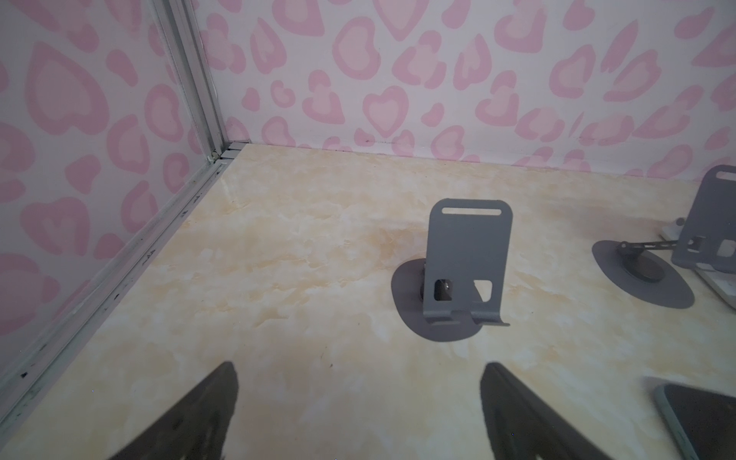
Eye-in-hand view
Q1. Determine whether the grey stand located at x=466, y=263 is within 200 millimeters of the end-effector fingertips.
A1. Yes.

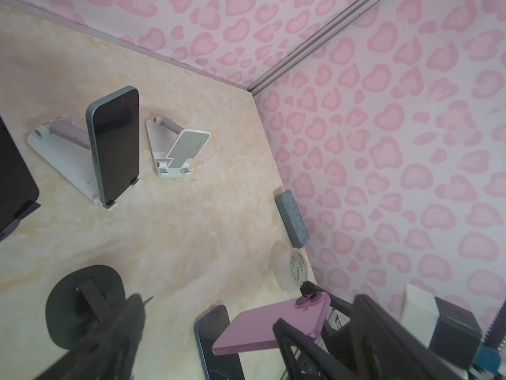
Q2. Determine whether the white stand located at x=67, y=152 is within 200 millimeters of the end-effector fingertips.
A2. No.

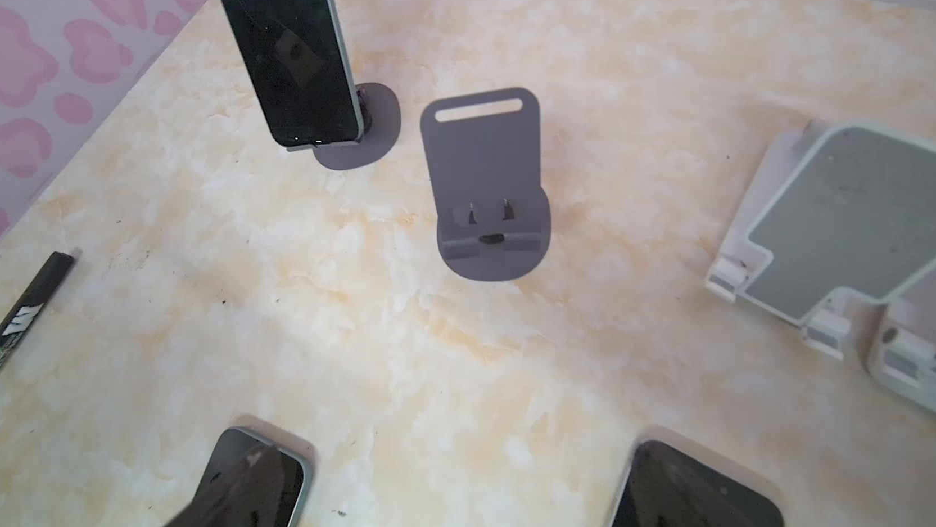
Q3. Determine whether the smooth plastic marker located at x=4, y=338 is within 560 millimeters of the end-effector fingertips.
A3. Yes.

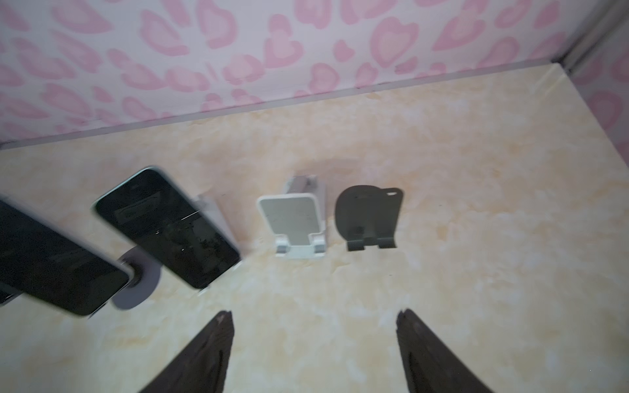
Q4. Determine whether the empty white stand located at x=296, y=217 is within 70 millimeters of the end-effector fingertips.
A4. No.

